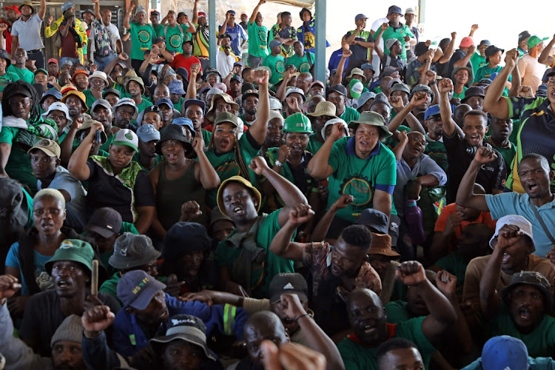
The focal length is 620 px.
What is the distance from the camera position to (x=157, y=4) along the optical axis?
1481 centimetres

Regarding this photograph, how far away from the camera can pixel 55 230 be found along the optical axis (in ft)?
12.6

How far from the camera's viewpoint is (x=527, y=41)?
1005cm

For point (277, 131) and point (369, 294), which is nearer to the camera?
point (369, 294)

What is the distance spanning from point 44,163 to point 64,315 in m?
1.81

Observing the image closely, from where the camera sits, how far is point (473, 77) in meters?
9.79

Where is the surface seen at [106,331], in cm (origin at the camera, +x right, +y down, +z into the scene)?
(-92, 79, 334)

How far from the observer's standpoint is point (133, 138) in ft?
16.4

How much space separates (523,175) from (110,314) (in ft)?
8.91

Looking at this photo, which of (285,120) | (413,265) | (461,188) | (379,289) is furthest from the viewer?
(285,120)

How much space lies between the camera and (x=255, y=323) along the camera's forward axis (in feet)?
9.86

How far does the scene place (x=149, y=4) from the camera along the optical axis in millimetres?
14164

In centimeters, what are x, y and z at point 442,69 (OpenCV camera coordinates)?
(277, -192, 1038)

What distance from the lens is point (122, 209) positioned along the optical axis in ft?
15.7

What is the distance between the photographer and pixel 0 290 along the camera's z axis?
2.89m

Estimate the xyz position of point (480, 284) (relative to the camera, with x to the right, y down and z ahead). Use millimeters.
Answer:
(1188, 582, 3627)

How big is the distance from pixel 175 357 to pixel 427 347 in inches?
51.5

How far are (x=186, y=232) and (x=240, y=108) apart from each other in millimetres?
4357

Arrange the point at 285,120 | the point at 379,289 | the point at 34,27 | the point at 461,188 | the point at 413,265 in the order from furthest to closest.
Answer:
the point at 34,27, the point at 285,120, the point at 461,188, the point at 379,289, the point at 413,265

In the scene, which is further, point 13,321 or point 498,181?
point 498,181

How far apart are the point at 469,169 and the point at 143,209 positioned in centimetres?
245

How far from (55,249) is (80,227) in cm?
64
